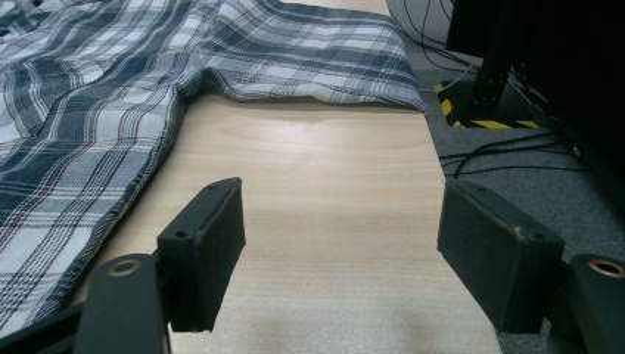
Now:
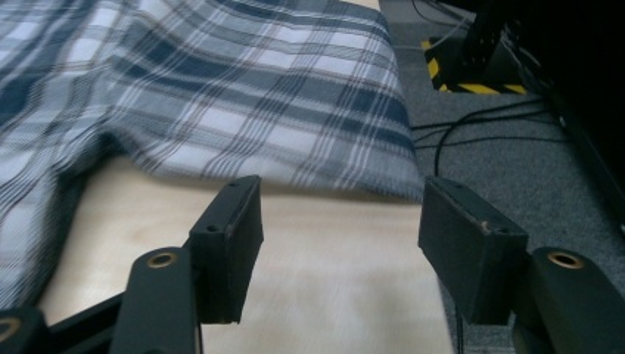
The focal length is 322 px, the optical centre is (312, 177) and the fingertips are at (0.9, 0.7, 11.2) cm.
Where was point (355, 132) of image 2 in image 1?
[374, 76]
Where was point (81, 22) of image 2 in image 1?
[176, 27]
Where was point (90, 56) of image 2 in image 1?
[185, 43]
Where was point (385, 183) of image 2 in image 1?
[396, 98]
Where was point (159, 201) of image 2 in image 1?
[238, 114]
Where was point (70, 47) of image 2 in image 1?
[170, 38]
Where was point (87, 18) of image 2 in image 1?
[179, 24]
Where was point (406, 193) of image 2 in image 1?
[411, 103]
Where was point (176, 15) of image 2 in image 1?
[243, 18]
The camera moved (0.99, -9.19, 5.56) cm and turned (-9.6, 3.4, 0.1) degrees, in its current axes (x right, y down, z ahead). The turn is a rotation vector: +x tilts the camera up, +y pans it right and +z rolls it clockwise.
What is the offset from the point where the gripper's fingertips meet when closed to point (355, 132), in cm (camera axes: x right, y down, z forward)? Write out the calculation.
Match in image 1: (374, 76)
Lens distortion: small
Without the rotation = (374, 76) rotated by (9.6, -3.4, -0.1) degrees = (358, 14)
Disparity in y = 14 - 132 = -118 px
Pixels from centre = 14 - 177 = -163 px
Depth = (focal length × move down - pixels from centre × move ahead) / disparity = (322 × (-9.19) - (-163) × 5.56) / (-118) = (-2959.18 - (-906.28)) / (-118) = -2052.9 / (-118) = 17.4 cm
Right of the camera = (x - centre x) × depth / focal length = (355 - 312) × 17.4 / 322 = 2.3 cm
Down from the camera = (y - centre y) × depth / focal length = (132 - 177) × 17.4 / 322 = -2.4 cm
From the fingertips = (right, down, depth) - fingertips = (2.3, -2.4, 17.4) - (0.9, 0.7, 11.2) = (1.4, -3.1, 6.2) cm
Between the fingers? no
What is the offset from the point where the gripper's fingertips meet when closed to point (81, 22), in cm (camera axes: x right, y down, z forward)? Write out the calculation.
Match in image 1: (176, 27)
Lens distortion: small
Without the rotation = (176, 27) rotated by (9.6, -3.4, -0.1) degrees = (137, -51)
Disparity in y = -51 - 22 = -73 px
Pixels from centre = -51 - 177 = -228 px
Depth = (focal length × move down - pixels from centre × move ahead) / disparity = (322 × (-9.19) - (-228) × 5.56) / (-73) = (-2959.18 - (-1267.68)) / (-73) = -1691.5 / (-73) = 23.2 cm
Right of the camera ≈ -16.8 cm
Down from the camera ≈ -11.3 cm
From the fingertips = (right, down, depth) - fingertips = (-16.8, -11.3, 23.2) - (0.9, 0.7, 11.2) = (-17.7, -12.0, 12.0) cm
Between the fingers? no
